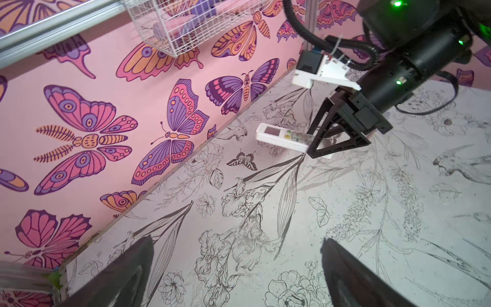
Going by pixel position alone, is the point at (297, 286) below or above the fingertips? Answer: In the camera image, the point at (297, 286) is below the fingertips.
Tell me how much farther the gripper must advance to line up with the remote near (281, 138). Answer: I'd say 210 millimetres.
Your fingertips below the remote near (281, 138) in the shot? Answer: Yes.
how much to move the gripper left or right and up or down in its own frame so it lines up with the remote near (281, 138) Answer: It's 81 millimetres to the right and 28 millimetres down.
